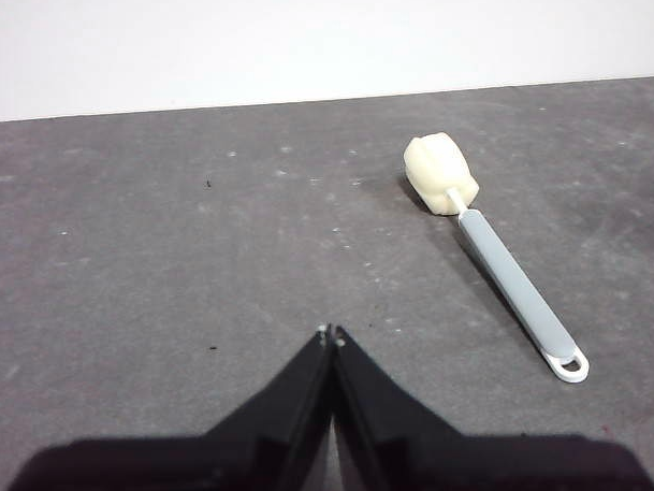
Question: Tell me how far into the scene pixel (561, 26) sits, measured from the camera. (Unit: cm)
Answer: Its depth is about 80.1 cm.

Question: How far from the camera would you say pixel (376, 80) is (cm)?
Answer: I'd estimate 78.5 cm.

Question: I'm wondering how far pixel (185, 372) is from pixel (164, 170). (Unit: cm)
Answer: Somewhere around 31.5 cm.

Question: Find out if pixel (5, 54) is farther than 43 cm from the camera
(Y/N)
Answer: Y

